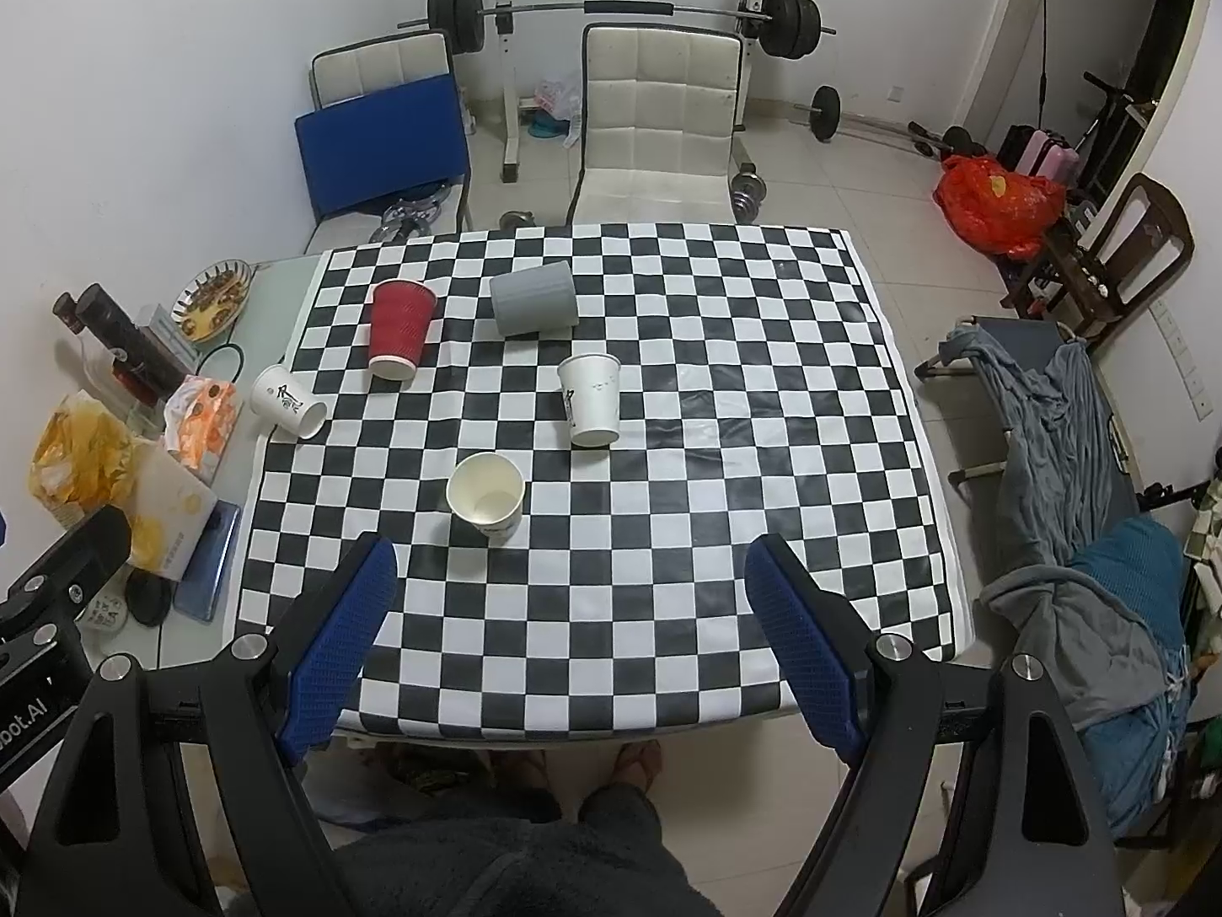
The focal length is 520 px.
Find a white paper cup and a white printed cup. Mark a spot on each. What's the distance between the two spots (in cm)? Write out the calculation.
White paper cup: pixel (486, 497), depth ~ 51.4 cm
White printed cup: pixel (591, 399), depth ~ 59.0 cm
Difference in the image plane ~ 14.6 cm
Depth difference = 59.0 - 51.4 = 7.6 cm
Total distance = sqrt(difference in the image plane**2 + depth difference**2) = sqrt(14.6**2 + 7.6**2) = 16.5 cm
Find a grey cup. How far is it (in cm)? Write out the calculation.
Location: (533, 298)
Edges: (492, 308), (575, 294)
Apparent size = sqrt((575 - 492)**2 + (308 - 294)**2) = 84 px
Real size ~ 10.8 cm
Depth = focal length * real size / apparent size = 520 * 10.8 / 84 = 66.9 cm
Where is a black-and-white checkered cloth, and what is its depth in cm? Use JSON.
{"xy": [657, 630], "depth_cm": 51.7}
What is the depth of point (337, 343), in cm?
71.8
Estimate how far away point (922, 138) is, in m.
2.31
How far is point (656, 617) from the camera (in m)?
0.52
